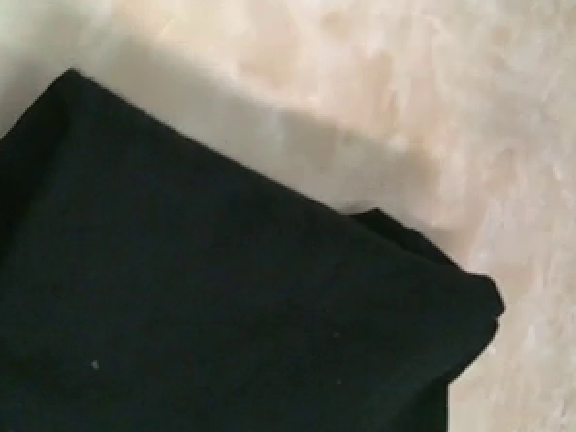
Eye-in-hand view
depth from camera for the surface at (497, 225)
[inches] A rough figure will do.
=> 17in
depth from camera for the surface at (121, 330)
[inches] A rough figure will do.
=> 9in
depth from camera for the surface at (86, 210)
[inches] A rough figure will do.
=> 8in
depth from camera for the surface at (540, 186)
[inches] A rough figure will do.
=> 18in
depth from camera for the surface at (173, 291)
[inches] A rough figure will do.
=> 9in
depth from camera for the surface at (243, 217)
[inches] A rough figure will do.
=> 10in
